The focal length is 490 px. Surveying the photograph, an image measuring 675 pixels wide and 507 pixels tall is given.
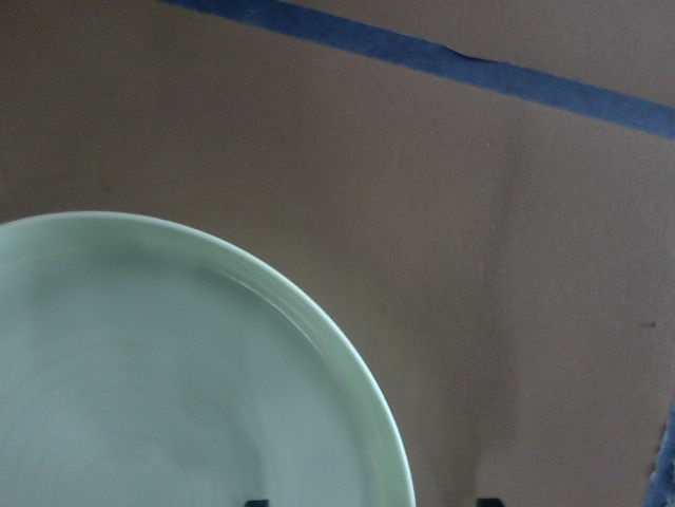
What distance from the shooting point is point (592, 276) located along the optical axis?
162mm

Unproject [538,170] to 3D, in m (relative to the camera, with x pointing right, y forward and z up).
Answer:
(0.065, 0.160, 0.028)

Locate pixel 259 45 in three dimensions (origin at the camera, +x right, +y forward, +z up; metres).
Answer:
(-0.025, 0.160, 0.069)

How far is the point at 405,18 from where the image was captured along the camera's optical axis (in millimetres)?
158

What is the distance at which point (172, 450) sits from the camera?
6.29 inches

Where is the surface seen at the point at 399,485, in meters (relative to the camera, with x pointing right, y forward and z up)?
(0.020, 0.158, -0.074)

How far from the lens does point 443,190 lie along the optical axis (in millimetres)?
160

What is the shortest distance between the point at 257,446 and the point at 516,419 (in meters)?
0.085

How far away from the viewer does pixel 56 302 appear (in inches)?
6.20

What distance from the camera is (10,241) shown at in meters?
0.151

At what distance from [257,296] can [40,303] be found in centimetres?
7.0

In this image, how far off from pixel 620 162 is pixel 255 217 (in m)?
0.121

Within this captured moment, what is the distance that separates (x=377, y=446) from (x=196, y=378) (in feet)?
0.204

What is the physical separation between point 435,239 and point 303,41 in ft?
0.254

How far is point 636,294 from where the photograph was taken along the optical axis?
0.531ft

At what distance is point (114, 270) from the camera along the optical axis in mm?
156

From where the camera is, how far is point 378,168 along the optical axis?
16.0 centimetres

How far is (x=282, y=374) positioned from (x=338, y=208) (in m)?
0.057
